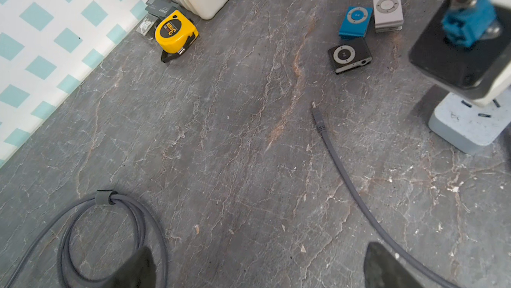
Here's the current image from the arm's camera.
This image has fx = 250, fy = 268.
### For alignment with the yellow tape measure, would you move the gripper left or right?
left

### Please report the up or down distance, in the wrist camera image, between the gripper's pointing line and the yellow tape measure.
2.6cm up

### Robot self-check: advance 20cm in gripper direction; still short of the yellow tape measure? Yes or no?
yes

